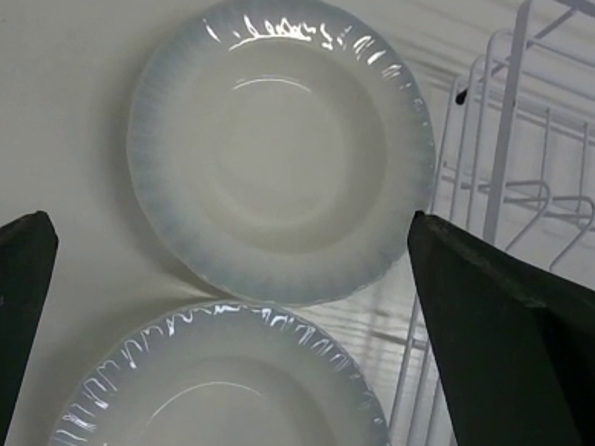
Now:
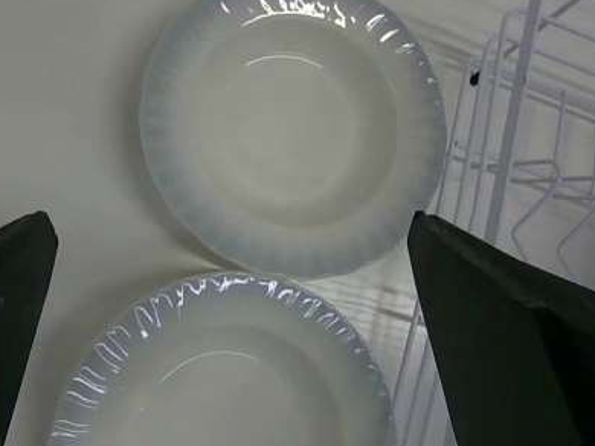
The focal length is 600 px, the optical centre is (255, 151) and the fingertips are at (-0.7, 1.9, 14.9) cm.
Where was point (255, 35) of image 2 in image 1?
[242, 59]
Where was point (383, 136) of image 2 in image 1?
[373, 158]
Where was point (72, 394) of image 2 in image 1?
[61, 433]
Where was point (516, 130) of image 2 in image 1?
[508, 150]
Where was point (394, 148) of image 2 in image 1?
[384, 170]
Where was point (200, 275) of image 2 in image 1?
[191, 305]
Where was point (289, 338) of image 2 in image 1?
[282, 366]
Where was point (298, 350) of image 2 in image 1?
[292, 378]
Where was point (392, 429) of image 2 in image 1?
out of view
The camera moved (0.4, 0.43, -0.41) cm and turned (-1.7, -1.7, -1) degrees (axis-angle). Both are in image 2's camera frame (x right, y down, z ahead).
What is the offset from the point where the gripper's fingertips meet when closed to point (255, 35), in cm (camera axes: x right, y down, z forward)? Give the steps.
In image 1: (242, 59)
Lens distortion: small
Without the rotation = (242, 59) rotated by (1.7, 1.7, 1) degrees = (262, 41)
Disparity in x = 262 − 255 = 7 px, too small to triangulate
Estimated depth ≈ 36.5 cm
Right of the camera = (x − centre x) × depth / focal length = (255 − 255) × 36.5 / 600 = 0.0 cm
Down from the camera = (y − centre y) × depth / focal length = (35 − 151) × 36.5 / 600 = -7.1 cm
Offset = (right, down, depth) − fingertips = (0.0, -7.1, 36.5) − (-0.7, 1.9, 14.9) = (0.7, -9.0, 21.6) cm
Between the fingers? no
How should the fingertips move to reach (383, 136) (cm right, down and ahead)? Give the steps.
In image 1: (373, 158)
Lens distortion: small
Without the rotation = (373, 158) rotated by (1.7, 1.7, 1) degrees = (392, 142)
Disparity in x = 392 − 383 = 9 px, too small to triangulate
Estimated depth ≈ 36.9 cm
Right of the camera = (x − centre x) × depth / focal length = (383 − 255) × 36.9 / 600 = 7.9 cm
Down from the camera = (y − centre y) × depth / focal length = (136 − 151) × 36.9 / 600 = -0.9 cm
Offset = (right, down, depth) − fingertips = (7.9, -0.9, 36.9) − (-0.7, 1.9, 14.9) = (8.6, -2.8, 22.0) cm
Between the fingers? no
